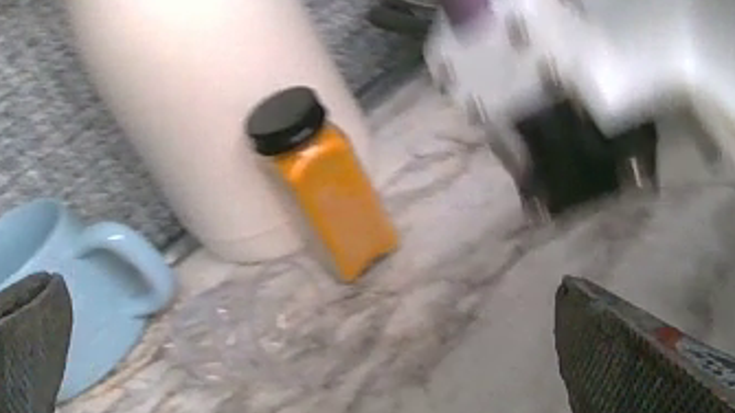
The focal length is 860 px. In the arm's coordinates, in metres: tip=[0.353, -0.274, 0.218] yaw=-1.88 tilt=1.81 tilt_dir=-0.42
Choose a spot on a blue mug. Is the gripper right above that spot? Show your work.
Blue mug: at (121, 280)
Spot straight below the gripper: below the picture
Error right in the picture: about -0.200 m
Error up in the picture: about 0.275 m
Picture right, in the arm's axes = (cos(yaw), sin(yaw)) = (cos(-1.88), sin(-1.88)) = (-0.304, -0.953)
Picture up, in the arm's axes = (-sin(yaw), cos(yaw)) = (0.953, -0.304)
Move = error right * picture right + error up * picture up = -0.200 * (-0.304, -0.953) + 0.275 * (0.953, -0.304) = (0.323, 0.107) m
Target = tip + move = (0.353, -0.274) + (0.323, 0.107) = (0.676, -0.167) m
Distance to move = sqrt(0.323^2 + 0.107^2) = 0.340 m
Lined up (within 0.02 m)? 0.340 >= 0.02, so no
